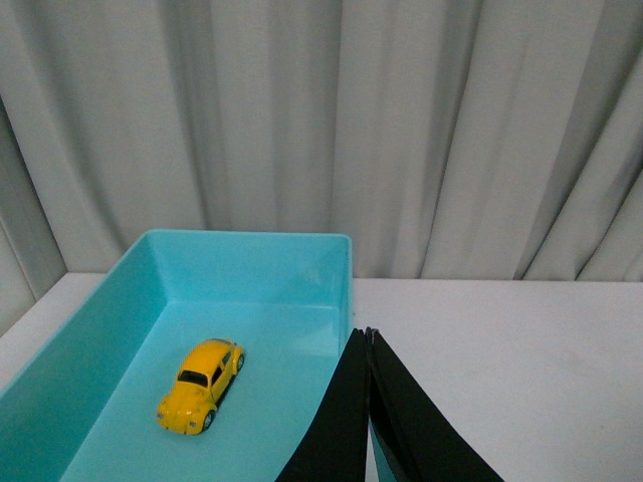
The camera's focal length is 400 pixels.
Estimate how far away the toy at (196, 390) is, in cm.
34.3
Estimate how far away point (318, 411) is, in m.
0.070
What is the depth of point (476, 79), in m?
0.394
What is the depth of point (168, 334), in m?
0.458
